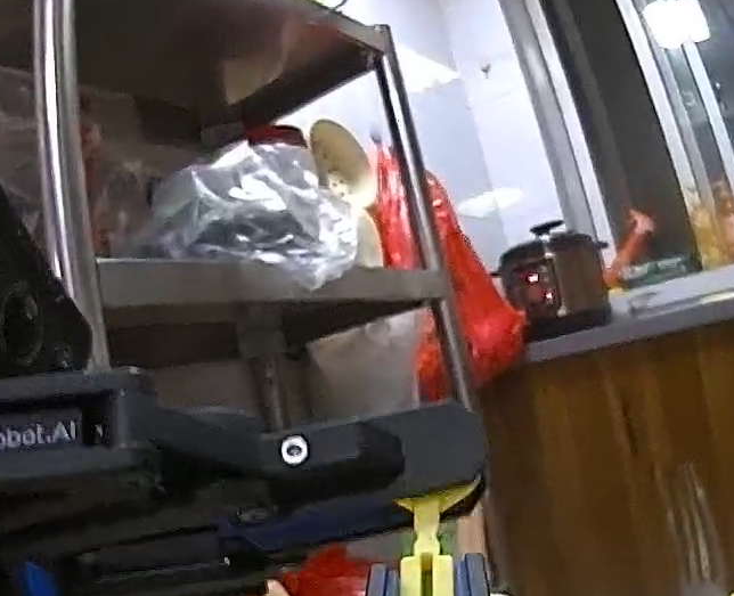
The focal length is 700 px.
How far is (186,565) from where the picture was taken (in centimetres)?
16.6

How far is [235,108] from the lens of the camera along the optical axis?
1.125 metres

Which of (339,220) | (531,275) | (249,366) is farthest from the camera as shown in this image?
(531,275)

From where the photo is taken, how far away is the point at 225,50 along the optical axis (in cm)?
90.6

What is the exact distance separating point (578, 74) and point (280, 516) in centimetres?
240.8

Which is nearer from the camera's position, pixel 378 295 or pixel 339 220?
pixel 339 220

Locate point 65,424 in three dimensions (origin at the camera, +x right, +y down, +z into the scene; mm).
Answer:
(-49, 19, 105)

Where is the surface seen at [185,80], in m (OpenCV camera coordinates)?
(-0.268, -0.325, 0.978)

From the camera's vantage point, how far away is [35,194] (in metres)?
0.620

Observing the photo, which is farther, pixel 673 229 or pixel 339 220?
pixel 673 229

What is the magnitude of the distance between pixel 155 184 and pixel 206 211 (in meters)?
0.205

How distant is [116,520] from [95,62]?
855mm

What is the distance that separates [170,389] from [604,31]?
1962 millimetres

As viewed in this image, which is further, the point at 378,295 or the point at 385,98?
the point at 385,98

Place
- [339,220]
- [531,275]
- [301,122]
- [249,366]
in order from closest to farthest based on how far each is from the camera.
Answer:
[339,220] → [249,366] → [301,122] → [531,275]

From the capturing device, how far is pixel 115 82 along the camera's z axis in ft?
3.019

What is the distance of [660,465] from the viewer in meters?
1.446

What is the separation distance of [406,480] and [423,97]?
1.977 meters

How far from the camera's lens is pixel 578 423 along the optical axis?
1564mm

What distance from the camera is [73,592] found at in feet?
0.490

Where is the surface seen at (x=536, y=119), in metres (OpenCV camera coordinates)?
(0.511, -0.567, 2.095)

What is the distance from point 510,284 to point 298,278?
116.2 cm

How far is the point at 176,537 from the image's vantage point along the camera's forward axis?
16.8 cm
